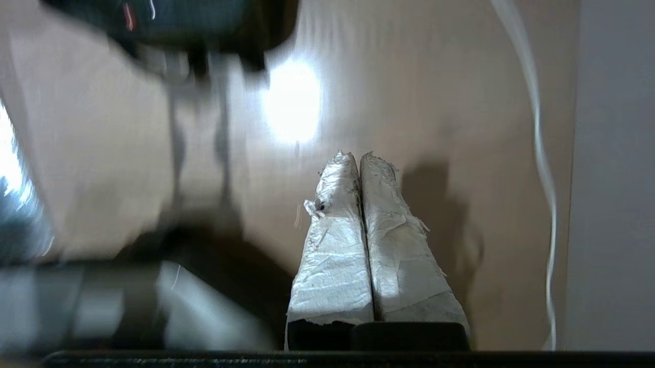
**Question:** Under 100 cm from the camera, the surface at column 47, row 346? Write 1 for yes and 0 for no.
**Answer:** 1

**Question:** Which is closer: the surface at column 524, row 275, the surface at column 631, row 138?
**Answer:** The surface at column 631, row 138.

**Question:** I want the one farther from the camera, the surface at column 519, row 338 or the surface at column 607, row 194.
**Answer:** The surface at column 519, row 338.

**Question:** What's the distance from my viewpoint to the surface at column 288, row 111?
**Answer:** Roughly 61.4 cm.

